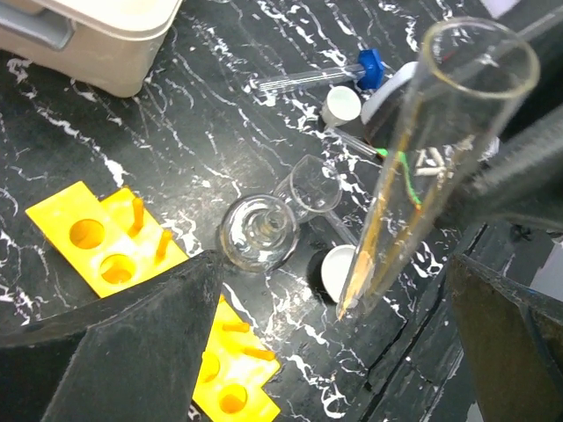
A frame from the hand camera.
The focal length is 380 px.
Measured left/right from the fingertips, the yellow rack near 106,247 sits 16 cm to the left.
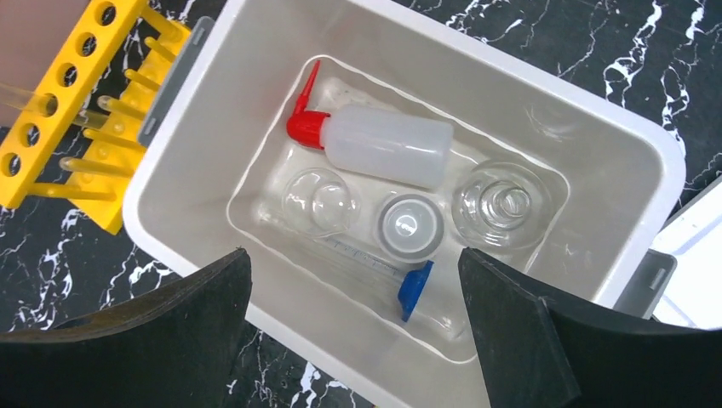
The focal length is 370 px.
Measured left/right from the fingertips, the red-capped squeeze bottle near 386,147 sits 3 cm to the right.
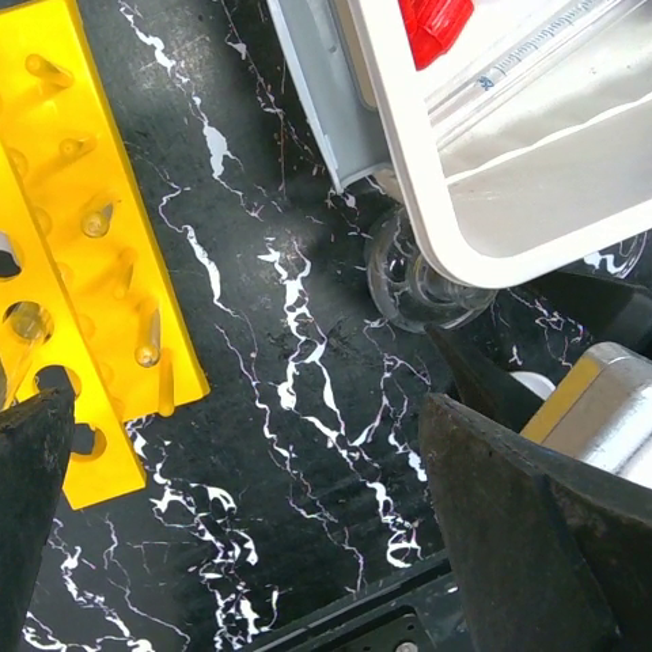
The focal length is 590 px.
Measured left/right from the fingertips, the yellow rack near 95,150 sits 8 cm to the left.
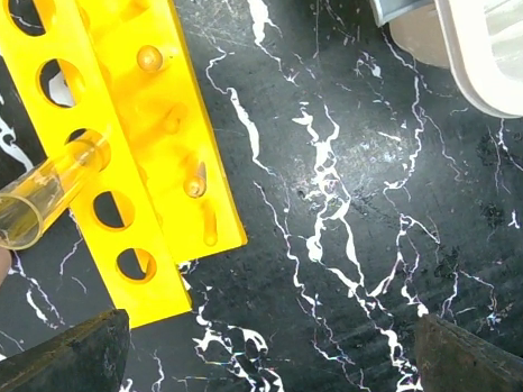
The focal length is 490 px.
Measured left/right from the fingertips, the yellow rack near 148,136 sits 8 cm to the left.
